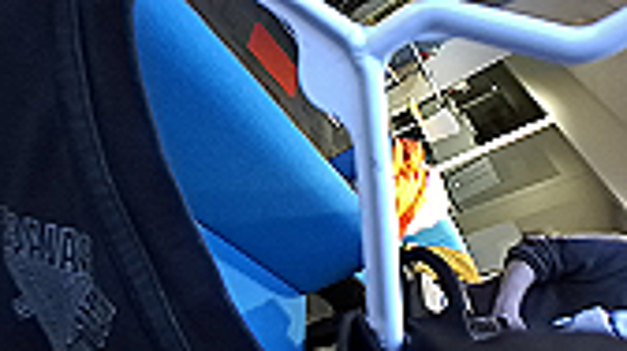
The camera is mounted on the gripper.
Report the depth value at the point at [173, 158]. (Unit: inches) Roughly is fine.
29 inches
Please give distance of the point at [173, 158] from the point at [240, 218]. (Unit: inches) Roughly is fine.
9 inches
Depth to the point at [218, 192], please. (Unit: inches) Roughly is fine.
31 inches
